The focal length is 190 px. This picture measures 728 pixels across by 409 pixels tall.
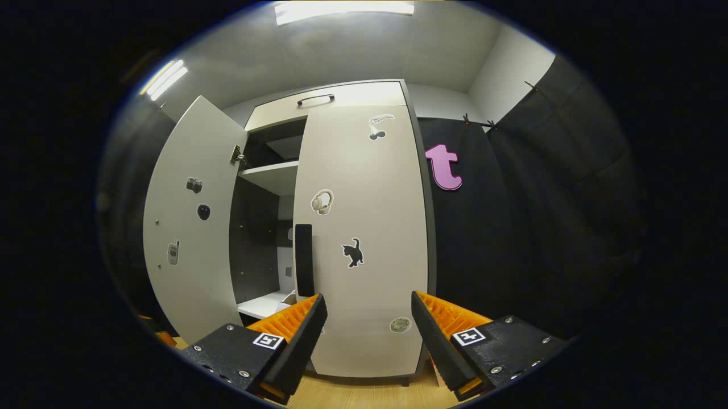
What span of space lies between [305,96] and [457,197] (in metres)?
0.779

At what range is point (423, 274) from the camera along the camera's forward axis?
0.965ft

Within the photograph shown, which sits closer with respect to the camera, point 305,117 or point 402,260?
point 402,260

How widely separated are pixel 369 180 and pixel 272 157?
0.478m

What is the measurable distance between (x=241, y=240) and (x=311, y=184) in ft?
1.071

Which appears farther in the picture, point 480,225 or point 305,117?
point 480,225

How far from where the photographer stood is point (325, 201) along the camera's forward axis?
33.6 centimetres

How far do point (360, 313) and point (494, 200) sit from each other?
0.813m

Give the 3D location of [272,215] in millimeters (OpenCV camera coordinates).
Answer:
(-357, 30, 640)

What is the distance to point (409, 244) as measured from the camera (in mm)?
307

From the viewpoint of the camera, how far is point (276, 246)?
2.162ft

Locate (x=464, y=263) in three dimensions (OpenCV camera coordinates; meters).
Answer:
(0.442, 0.274, 0.690)

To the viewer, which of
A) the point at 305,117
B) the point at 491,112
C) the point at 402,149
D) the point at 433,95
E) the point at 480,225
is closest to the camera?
the point at 402,149

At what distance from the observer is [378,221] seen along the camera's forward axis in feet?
1.051

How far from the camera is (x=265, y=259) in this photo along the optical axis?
57.1cm

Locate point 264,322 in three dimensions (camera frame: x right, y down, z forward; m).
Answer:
(-0.065, 0.084, 0.083)

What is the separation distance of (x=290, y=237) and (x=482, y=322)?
0.702 m

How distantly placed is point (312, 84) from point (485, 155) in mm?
2031

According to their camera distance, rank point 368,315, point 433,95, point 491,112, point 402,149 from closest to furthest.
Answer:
point 368,315, point 402,149, point 491,112, point 433,95

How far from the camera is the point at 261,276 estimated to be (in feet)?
1.724

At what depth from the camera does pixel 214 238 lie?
331 millimetres

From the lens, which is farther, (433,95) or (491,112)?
(433,95)

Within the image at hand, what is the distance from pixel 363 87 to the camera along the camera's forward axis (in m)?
0.439
